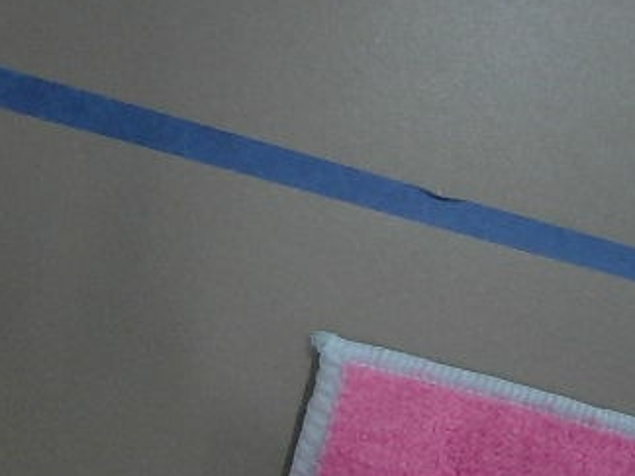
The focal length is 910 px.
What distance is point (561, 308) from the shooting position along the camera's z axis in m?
0.255

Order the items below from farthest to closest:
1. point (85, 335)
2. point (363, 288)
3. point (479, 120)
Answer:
point (479, 120) → point (363, 288) → point (85, 335)

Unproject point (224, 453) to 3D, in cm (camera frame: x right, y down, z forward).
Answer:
(-2.2, 5.2, 22.1)

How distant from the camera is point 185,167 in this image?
0.768ft

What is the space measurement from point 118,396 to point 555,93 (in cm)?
15.3

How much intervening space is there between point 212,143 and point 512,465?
0.377ft

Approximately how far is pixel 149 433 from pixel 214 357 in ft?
0.077

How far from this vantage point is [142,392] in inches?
8.62

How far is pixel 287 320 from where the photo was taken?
23.2 centimetres

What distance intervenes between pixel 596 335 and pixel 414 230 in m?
0.062

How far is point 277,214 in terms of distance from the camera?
9.37 inches

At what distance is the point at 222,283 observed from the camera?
23.0 cm

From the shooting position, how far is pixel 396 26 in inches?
10.26

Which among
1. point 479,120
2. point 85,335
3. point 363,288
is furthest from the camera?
point 479,120

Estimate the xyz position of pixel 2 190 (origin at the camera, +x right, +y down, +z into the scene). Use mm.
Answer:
(-74, -11, 221)

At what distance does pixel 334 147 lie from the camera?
247 millimetres

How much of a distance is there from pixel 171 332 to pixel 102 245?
0.027 m

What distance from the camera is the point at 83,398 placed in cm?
21.5

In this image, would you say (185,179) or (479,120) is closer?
(185,179)

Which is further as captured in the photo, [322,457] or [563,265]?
[563,265]

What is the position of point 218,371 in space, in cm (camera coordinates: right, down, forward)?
(-2.4, 3.3, 22.5)

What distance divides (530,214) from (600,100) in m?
0.047

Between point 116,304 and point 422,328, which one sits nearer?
point 116,304
